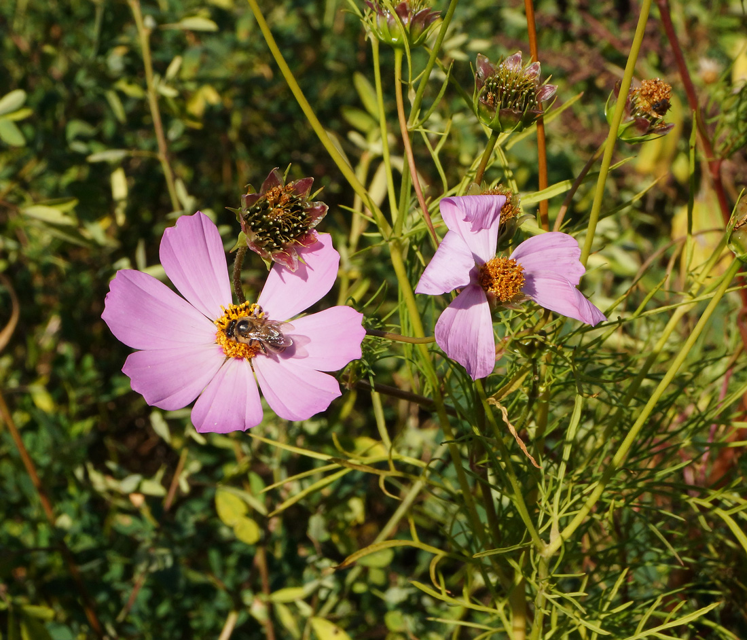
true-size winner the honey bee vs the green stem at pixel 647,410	the green stem
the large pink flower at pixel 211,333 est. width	0.06 metres
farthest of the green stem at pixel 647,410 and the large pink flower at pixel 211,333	the large pink flower
